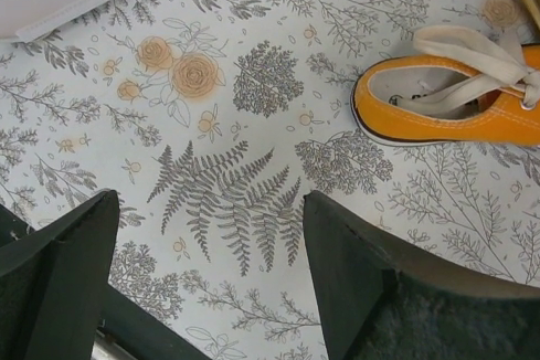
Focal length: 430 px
**would 300 mm of forward travel leave the gripper short of the orange shoe
[1] No [2] Yes**
[1] No

**Sideways distance, fingertips to the orange shoe?
[1] 170 mm right [2] 170 mm left**
[1] 170 mm right

